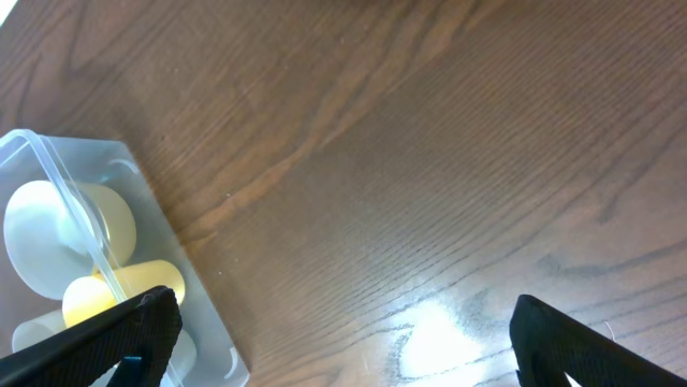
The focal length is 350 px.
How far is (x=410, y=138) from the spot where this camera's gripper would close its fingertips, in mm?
222

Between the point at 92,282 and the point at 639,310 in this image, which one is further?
the point at 92,282

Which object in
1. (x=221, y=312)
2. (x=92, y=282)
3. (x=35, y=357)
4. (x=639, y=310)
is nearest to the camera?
(x=35, y=357)

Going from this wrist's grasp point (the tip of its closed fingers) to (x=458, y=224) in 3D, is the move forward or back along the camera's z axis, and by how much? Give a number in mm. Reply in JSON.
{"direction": "forward", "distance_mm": 198}

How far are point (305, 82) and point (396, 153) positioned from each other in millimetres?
103

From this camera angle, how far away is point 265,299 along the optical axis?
35.7 cm

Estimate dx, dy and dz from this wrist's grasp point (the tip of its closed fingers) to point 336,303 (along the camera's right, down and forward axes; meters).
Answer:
(-0.004, 0.073, 0.241)

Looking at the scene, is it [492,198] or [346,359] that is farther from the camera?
[346,359]

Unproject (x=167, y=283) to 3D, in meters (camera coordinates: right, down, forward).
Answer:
(-0.175, 0.093, 0.352)

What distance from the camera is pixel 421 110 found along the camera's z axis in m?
0.29

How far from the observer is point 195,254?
372 mm

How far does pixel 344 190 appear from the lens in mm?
316

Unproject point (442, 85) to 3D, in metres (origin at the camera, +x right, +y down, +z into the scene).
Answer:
(0.082, -0.086, 0.280)

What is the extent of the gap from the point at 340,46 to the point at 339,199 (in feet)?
0.43

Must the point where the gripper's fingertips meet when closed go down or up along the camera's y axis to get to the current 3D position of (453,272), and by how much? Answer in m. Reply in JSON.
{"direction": "down", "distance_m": 0.035}

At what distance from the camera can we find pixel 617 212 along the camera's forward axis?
26.0cm

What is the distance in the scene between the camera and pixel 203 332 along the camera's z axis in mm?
378

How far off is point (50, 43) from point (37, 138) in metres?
0.17

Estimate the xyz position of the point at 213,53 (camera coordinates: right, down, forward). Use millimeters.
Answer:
(-121, -132, 330)

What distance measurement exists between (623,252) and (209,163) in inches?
14.37

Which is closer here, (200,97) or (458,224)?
(458,224)

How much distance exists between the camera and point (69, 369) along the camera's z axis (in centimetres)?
6.4

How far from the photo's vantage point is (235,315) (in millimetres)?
370

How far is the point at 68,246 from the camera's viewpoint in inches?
14.13

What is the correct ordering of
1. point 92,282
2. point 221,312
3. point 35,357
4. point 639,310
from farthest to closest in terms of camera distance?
point 221,312, point 92,282, point 639,310, point 35,357

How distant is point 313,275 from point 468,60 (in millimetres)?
232

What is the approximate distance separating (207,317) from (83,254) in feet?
0.48
